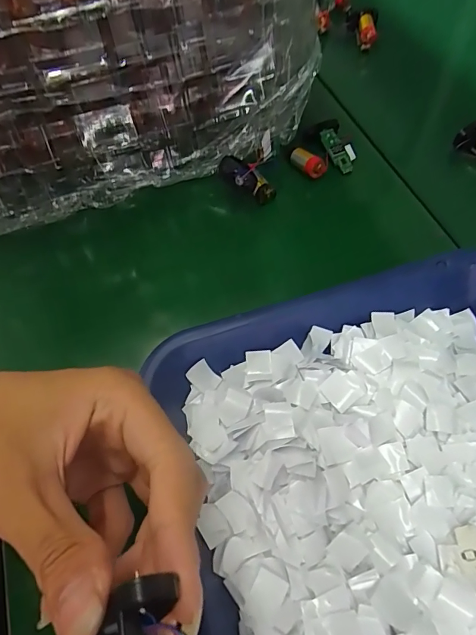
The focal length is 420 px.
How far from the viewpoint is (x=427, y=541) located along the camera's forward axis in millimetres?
206

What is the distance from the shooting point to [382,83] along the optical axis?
33.32 inches

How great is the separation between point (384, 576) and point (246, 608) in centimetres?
6.6

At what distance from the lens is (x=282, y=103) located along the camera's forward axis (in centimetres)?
32.1

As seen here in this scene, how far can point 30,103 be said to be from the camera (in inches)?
10.31

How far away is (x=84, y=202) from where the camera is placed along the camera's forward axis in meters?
0.348

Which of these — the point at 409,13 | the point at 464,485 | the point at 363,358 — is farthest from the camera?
the point at 409,13

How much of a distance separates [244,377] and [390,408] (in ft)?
0.280

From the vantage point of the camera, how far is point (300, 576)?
204mm

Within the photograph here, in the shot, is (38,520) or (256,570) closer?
(38,520)

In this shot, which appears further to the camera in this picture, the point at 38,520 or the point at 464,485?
the point at 464,485

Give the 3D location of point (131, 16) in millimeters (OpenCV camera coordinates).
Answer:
(-55, -155, 218)

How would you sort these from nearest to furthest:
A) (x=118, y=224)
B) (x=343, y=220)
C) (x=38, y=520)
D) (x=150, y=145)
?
(x=38, y=520), (x=150, y=145), (x=118, y=224), (x=343, y=220)

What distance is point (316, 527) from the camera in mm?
209

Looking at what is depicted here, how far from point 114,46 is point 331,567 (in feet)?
0.992

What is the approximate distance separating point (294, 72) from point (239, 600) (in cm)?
32.9

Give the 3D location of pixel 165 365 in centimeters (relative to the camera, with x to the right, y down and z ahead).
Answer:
(-4.3, 2.8, 24.6)

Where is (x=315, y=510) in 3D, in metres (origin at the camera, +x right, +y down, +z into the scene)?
(0.038, 0.095, 0.209)

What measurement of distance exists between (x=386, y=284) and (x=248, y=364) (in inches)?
3.91

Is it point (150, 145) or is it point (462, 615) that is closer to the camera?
point (462, 615)

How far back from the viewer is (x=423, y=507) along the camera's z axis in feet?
0.702

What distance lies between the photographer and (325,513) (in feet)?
0.705

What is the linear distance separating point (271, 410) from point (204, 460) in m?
0.045
